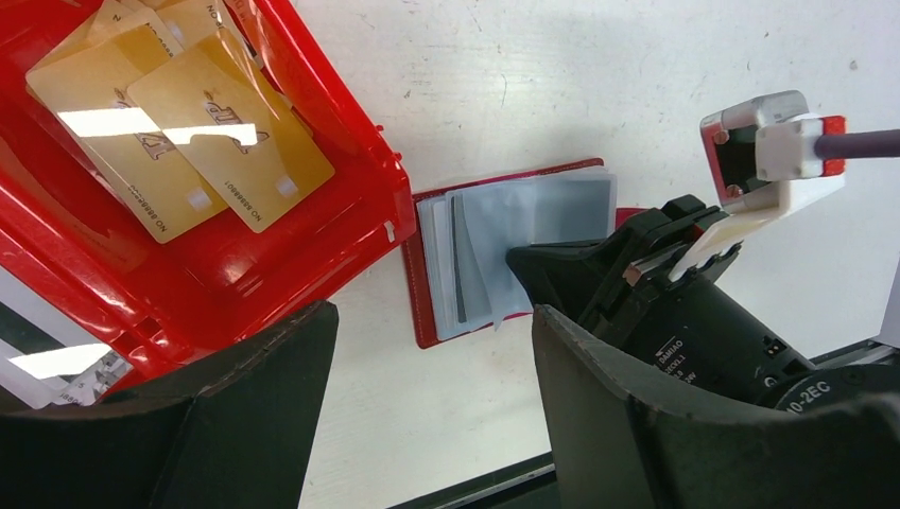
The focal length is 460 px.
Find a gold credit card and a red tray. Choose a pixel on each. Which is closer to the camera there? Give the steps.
Gold credit card: at (213, 105), depth ≈ 21.9 cm
Red tray: at (173, 299), depth ≈ 19.6 cm
Compare the depths: 19.6 < 21.9
Answer: red tray
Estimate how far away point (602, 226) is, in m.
0.34
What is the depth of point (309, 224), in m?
0.26
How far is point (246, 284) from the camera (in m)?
0.25
